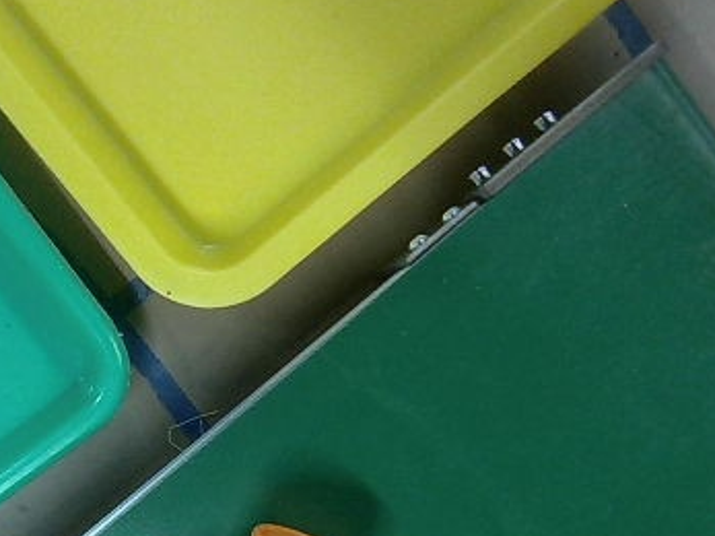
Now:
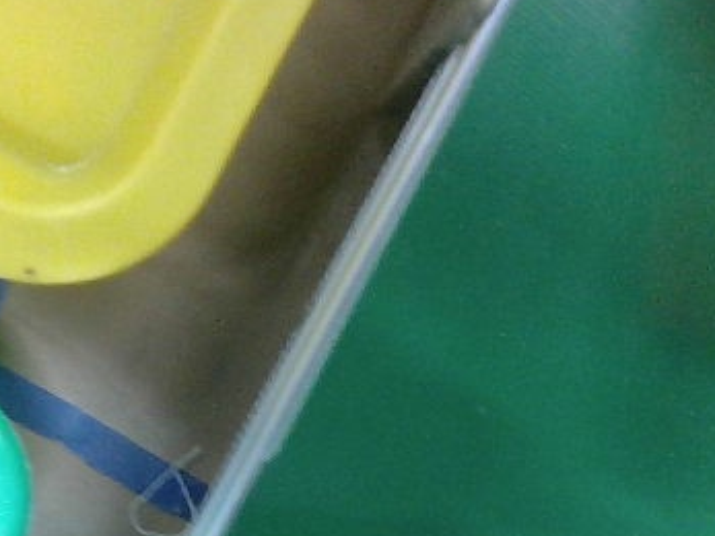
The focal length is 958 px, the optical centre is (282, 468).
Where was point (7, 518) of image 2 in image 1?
[109, 404]
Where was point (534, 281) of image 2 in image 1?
[389, 389]
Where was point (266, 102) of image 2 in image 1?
[323, 250]
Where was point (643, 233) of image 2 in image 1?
[448, 387]
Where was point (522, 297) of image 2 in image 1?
[381, 394]
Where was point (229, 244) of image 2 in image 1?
[276, 313]
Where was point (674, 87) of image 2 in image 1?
[485, 328]
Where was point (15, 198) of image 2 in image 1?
[177, 255]
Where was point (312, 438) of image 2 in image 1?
[262, 418]
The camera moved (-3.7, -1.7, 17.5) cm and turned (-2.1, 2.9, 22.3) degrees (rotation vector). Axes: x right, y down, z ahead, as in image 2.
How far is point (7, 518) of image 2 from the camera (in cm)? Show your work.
In image 1: (109, 404)
Lens distortion: small
Corrected for the turn = (109, 404) rotated by (2.1, -2.9, -22.3) degrees = (41, 449)
Shift in y = 449 - 518 = -69 px
Pixels from centre = 449 - 468 = -19 px
Depth = (focal length * move down - pixels from centre * move ahead) / shift = (958 * (-1.7) - (-19) * 17.5) / (-69) = (-1628.6 - (-332.5)) / (-69) = -1296.1 / (-69) = 18.8 cm
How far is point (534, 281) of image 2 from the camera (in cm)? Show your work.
In image 1: (389, 389)
Lens distortion: small
Corrected for the turn = (389, 389) rotated by (2.1, -2.9, -22.3) degrees = (297, 329)
Shift in x = 297 - 534 = -237 px
Pixels from centre = 297 - 282 = 15 px
Depth = (focal length * move right - pixels from centre * move ahead) / shift = (958 * (-3.7) - 15 * 17.5) / (-237) = (-3544.6 - 262.5) / (-237) = -3807.1 / (-237) = 16.1 cm
